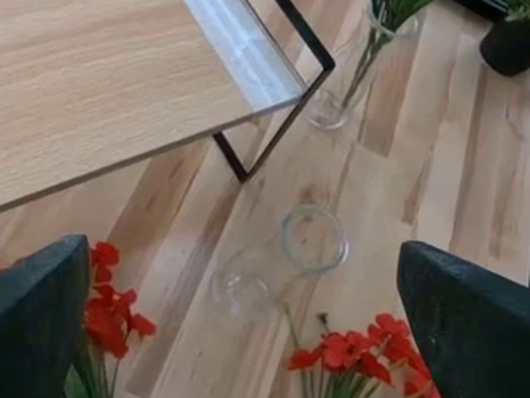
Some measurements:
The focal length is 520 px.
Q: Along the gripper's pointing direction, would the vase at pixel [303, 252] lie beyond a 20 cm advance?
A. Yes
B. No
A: A
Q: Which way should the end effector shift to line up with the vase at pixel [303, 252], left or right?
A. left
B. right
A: B
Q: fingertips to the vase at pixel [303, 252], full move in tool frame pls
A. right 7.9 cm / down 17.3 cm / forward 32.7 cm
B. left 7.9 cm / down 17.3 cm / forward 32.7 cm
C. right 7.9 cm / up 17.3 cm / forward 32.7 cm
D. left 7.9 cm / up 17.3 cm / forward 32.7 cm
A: A
